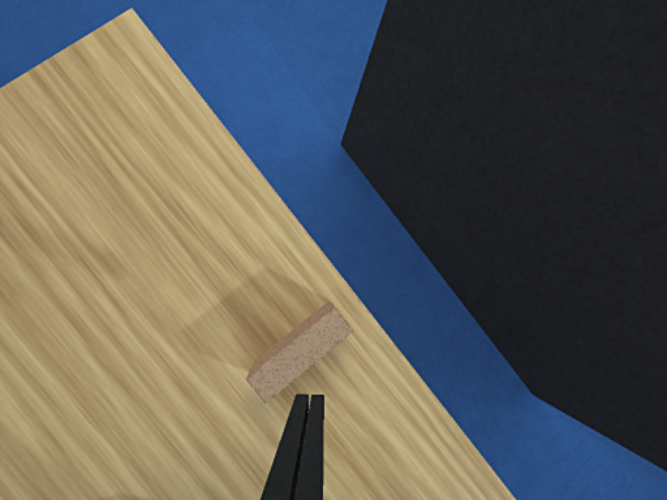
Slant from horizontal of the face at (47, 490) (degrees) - 0°
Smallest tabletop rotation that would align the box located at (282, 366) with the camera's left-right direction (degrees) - 38°
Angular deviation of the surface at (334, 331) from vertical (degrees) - 90°
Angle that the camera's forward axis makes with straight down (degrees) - 7°
